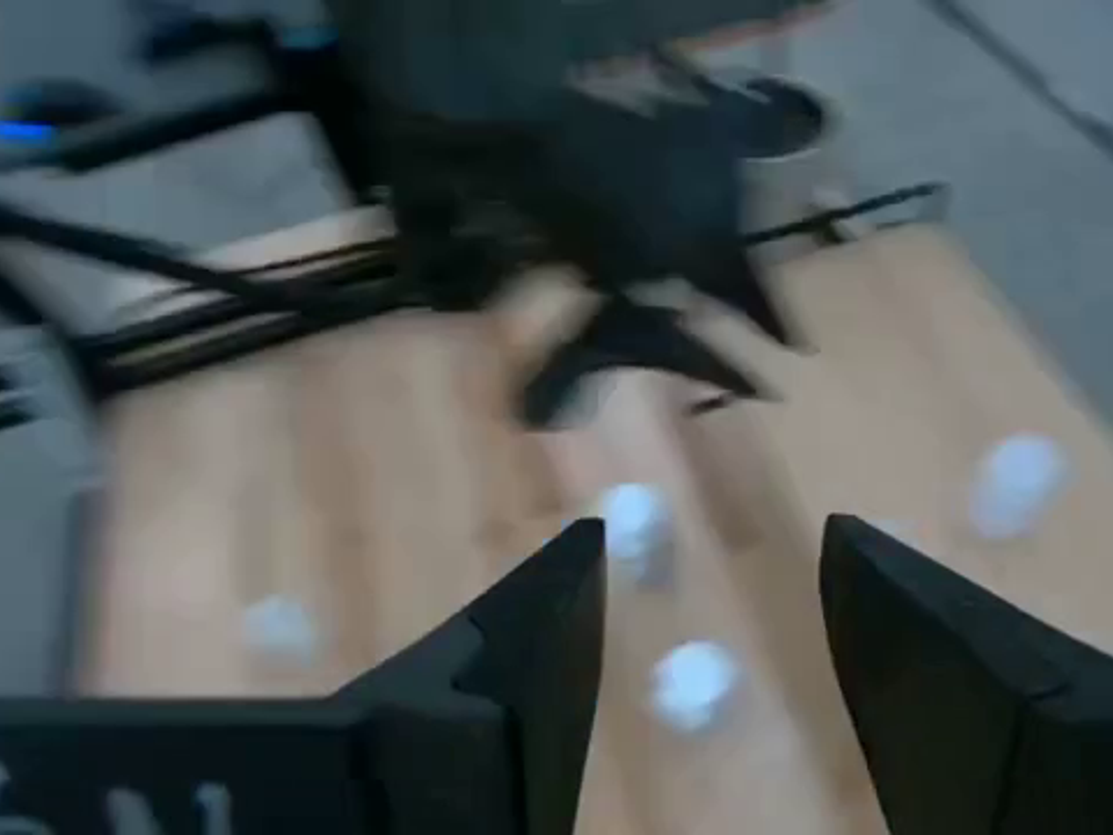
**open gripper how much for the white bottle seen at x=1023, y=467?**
3.9 centimeters.

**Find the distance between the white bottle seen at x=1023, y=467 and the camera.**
38.4 centimeters.

